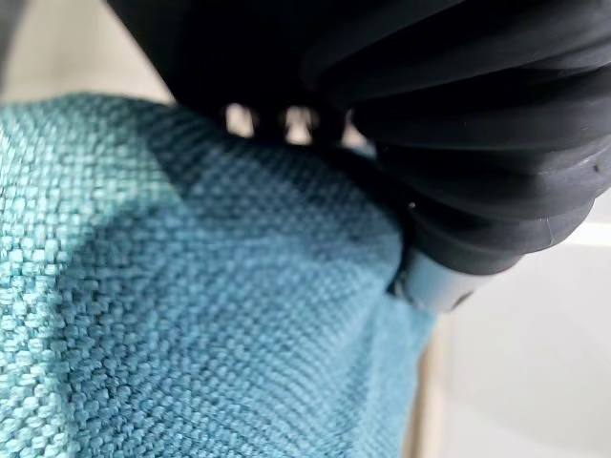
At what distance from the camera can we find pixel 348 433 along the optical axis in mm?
84

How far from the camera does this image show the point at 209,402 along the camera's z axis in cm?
6.5

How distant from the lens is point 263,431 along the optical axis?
0.07 meters

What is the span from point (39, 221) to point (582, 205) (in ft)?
0.36

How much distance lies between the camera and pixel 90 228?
0.06 m

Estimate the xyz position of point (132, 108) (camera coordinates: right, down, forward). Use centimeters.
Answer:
(-4.2, -3.2, 7.0)

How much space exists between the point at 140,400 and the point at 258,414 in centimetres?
2.5

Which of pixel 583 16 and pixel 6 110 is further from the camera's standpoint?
pixel 6 110

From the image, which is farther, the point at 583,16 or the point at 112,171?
the point at 112,171

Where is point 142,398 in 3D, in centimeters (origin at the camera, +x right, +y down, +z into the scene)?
(-3.5, 3.2, 6.3)

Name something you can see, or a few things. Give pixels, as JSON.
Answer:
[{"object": "blue weave", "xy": [172, 305]}]

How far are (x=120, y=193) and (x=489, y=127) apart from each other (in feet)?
0.24

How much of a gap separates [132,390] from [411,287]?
0.236 feet

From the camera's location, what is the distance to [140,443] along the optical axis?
0.207ft

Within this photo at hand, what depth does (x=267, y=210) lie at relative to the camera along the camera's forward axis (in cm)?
7.2

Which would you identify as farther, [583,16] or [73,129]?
[73,129]

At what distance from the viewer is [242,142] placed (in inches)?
2.93

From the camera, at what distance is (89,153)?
65mm
